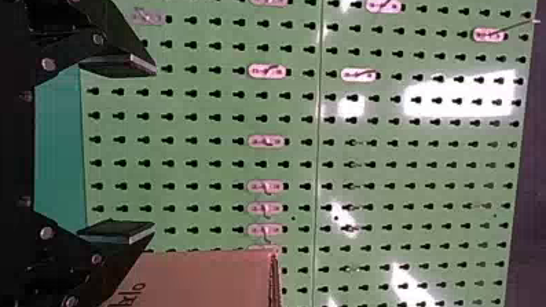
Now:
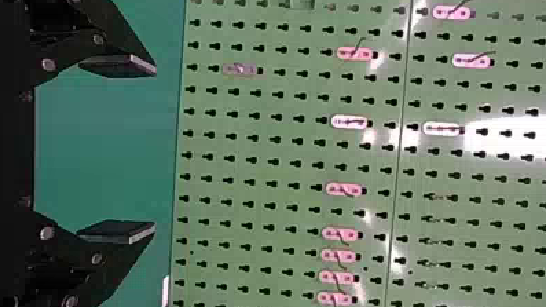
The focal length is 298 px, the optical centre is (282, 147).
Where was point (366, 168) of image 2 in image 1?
[288, 118]
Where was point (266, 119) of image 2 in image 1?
[179, 71]
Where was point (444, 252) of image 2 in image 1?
[367, 197]
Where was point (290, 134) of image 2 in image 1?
[207, 86]
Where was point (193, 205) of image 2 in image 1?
[107, 170]
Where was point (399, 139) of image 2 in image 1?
[318, 87]
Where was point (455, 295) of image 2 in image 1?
[378, 235]
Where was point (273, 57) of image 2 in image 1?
[182, 3]
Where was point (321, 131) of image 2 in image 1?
[239, 82]
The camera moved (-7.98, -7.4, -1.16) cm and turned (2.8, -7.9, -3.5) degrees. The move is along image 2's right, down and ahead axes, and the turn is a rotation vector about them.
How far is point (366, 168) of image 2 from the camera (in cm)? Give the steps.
Match in image 1: (288, 118)
Lens distortion: small
Corrected for the turn = (288, 118) rotated by (-2.8, 7.9, 3.5) degrees = (331, 134)
Shift in x = 331 - 366 = -35 px
Pixels from centre = 331 - 282 = 49 px
Depth = (focal length · move right - pixels from centre · move ahead) / shift = (298 · (-7.98) - 49 · (-1.16)) / (-35) = (-2378.04 - (-56.84)) / (-35) = -2321.2 / (-35) = 66.3 cm
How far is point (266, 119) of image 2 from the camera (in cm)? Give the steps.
Match in image 1: (179, 71)
Lens distortion: small
Corrected for the turn = (179, 71) rotated by (-2.8, 7.9, 3.5) degrees = (228, 84)
Shift in x = 228 - 266 = -38 px
Pixels from centre = 228 - 282 = -54 px
Depth = (focal length · move right - pixels from centre · move ahead) / shift = (298 · (-7.98) - (-54) · (-1.16)) / (-38) = (-2378.04 - 62.64) / (-38) = -2440.68 / (-38) = 64.2 cm
